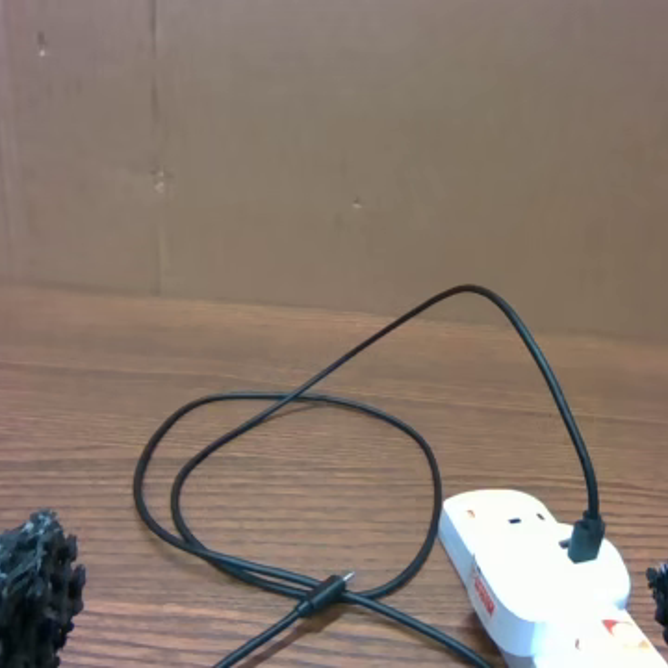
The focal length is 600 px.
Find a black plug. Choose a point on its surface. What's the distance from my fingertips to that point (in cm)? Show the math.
Where the fingertips would meet: pixel (379, 552), depth ≈ 9.5 cm
Black plug: pixel (590, 527), depth ≈ 26.6 cm
Ahead = object depth - fingertip depth = 26.6 - 9.5 = 17.1 cm
Right of the fingertips ≈ 9.3 cm
Down from the fingertips ≈ 5.3 cm
Straight-line distance = √(ahead² + right² + down²) = √(17.1² + 9.3² + 5.3²) = 20.2 cm
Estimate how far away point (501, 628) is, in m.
0.26
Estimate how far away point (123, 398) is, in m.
0.44
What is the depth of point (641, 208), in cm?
59.9
